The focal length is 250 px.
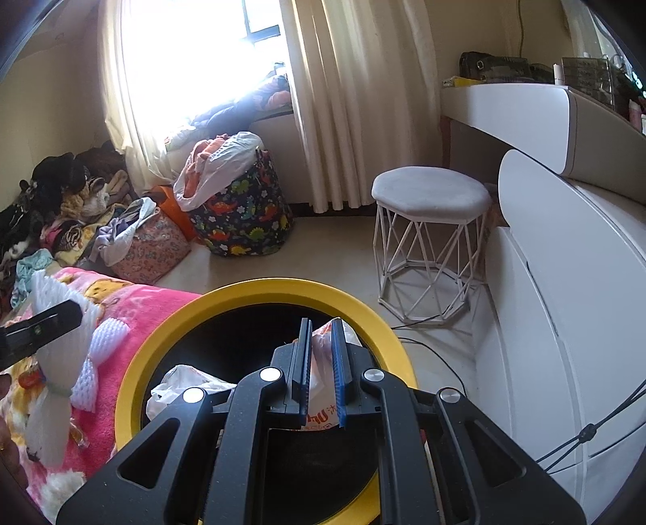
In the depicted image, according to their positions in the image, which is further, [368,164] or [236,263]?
[236,263]

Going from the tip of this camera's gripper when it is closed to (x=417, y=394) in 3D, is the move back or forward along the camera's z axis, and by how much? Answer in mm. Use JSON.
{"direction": "back", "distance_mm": 55}

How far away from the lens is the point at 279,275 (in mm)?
1136

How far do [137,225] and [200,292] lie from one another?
574mm

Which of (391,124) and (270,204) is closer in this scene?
(391,124)

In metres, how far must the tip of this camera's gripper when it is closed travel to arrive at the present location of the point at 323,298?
0.11

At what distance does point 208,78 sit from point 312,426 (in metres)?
1.94

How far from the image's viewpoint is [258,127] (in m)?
1.19

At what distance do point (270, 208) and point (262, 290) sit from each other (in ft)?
3.22

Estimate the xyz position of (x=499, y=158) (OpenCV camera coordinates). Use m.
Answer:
(0.880, -0.530, 0.907)

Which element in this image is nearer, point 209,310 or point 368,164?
point 209,310

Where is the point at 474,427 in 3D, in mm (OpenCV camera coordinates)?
(45, 48, 51)

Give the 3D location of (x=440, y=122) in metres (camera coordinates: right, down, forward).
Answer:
(0.548, -0.659, 0.908)

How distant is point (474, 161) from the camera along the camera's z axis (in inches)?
38.40

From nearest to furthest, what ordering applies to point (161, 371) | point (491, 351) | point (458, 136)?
point (161, 371), point (491, 351), point (458, 136)

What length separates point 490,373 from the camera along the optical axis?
475mm

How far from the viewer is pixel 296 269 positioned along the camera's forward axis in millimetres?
1145

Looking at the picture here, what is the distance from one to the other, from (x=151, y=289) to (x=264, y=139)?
114.6 centimetres

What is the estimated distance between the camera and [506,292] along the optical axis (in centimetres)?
44.3

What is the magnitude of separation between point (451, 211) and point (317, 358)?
0.53m

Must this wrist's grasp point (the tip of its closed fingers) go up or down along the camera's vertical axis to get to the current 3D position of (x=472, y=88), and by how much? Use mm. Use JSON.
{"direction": "up", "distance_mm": 561}

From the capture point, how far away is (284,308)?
0.854 feet

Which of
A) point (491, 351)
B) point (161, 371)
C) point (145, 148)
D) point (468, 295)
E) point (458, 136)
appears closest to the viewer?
point (161, 371)

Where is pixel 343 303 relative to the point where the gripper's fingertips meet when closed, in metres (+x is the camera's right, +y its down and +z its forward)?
(0.019, -0.001, 0.100)

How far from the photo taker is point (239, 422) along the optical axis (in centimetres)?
5.5

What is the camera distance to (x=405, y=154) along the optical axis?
100.8cm

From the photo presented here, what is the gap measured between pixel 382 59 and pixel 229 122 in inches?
34.23
